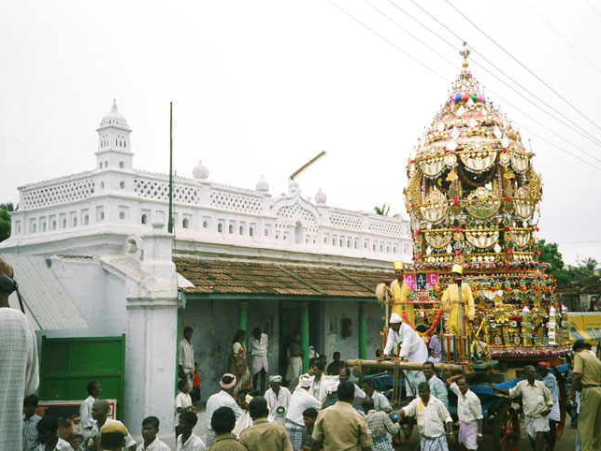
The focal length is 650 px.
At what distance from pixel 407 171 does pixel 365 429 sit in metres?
8.40

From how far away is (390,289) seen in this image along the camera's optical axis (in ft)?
34.7

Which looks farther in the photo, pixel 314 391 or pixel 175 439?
pixel 175 439

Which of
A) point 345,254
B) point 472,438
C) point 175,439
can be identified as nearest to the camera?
point 472,438

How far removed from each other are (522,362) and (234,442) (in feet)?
25.0

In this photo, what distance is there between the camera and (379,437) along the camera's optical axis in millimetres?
7268

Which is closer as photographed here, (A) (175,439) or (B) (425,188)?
(A) (175,439)

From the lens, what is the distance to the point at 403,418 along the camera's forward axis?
344 inches

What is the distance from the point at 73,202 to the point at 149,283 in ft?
10.4

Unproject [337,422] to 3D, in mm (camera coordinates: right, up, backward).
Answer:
(348, -1832, -6071)

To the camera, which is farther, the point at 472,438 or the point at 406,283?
the point at 406,283

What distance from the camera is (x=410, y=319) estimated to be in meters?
10.7

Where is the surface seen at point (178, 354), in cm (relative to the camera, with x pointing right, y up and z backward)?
(-219, -230, -1169)

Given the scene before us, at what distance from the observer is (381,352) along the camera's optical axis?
435 inches

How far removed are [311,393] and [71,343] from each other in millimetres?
4277

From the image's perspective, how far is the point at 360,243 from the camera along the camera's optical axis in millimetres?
19418

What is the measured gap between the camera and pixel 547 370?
408 inches

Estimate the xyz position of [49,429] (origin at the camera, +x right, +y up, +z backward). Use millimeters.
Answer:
(-2415, -1963, -6298)

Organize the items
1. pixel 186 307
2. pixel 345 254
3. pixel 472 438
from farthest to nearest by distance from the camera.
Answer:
1. pixel 345 254
2. pixel 186 307
3. pixel 472 438

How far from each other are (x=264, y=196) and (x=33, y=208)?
206 inches

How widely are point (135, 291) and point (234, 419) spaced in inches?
261

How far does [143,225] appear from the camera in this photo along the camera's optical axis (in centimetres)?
1335

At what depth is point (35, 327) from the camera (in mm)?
10291
